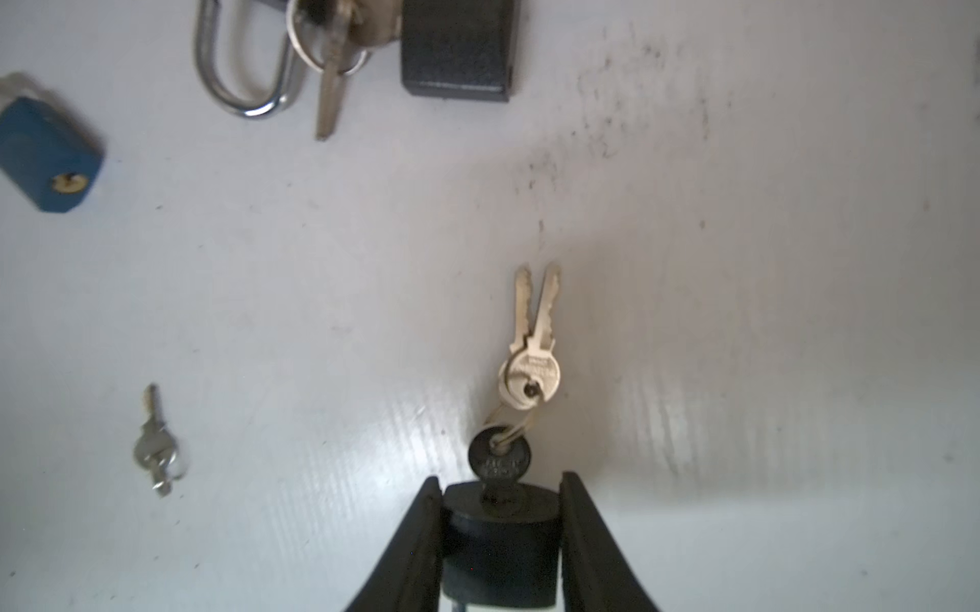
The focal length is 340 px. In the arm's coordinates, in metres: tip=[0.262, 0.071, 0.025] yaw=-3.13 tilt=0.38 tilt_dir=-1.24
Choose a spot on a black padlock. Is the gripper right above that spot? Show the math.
Black padlock: pixel (501, 517)
Spot straight below the gripper: (498, 493)
Error right in the image: about 0.002 m
Error up in the image: about 0.004 m
Image right, in the arm's axes = (cos(yaw), sin(yaw)) = (cos(-3.13), sin(-3.13)) = (-1.000, -0.012)
Image up, in the arm's axes = (-sin(yaw), cos(yaw)) = (0.012, -1.000)
Move = error right * image right + error up * image up = 0.002 * (-1.000, -0.012) + 0.004 * (0.012, -1.000) = (-0.002, -0.004) m
Goal = tip + move = (0.262, 0.071) + (-0.002, -0.004) = (0.260, 0.067) m
Distance to move = sqrt((-0.002)^2 + (-0.004)^2) = 0.004 m
Lined up (within 0.02 m)? 0.004 < 0.02, so yes
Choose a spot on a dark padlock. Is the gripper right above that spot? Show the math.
Dark padlock: pixel (457, 34)
Spot straight below the gripper: (498, 493)
Error right in the image: about -0.011 m
Error up in the image: about 0.112 m
Image right, in the arm's axes = (cos(yaw), sin(yaw)) = (cos(-3.13), sin(-3.13)) = (-1.000, -0.012)
Image up, in the arm's axes = (-sin(yaw), cos(yaw)) = (0.012, -1.000)
Move = error right * image right + error up * image up = -0.011 * (-1.000, -0.012) + 0.112 * (0.012, -1.000) = (0.012, -0.112) m
Goal = tip + move = (0.262, 0.071) + (0.012, -0.112) = (0.274, -0.041) m
Distance to move = sqrt(0.012^2 + (-0.112)^2) = 0.113 m
Lined up (within 0.02 m)? 0.113 >= 0.02, so no
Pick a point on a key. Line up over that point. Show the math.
Key: pixel (154, 453)
Spot straight below the gripper: (498, 493)
Error right in the image: about -0.131 m
Error up in the image: about -0.007 m (measured in the arm's xy plane; from this camera angle, the point appears above the landing spot)
Image right, in the arm's axes = (cos(yaw), sin(yaw)) = (cos(-3.13), sin(-3.13)) = (-1.000, -0.012)
Image up, in the arm's axes = (-sin(yaw), cos(yaw)) = (0.012, -1.000)
Move = error right * image right + error up * image up = -0.131 * (-1.000, -0.012) + (-0.007) * (0.012, -1.000) = (0.131, 0.009) m
Goal = tip + move = (0.262, 0.071) + (0.131, 0.009) = (0.393, 0.080) m
Distance to move = sqrt(0.131^2 + 0.009^2) = 0.131 m
Lined up to begin with (within 0.02 m)? 0.131 >= 0.02, so no
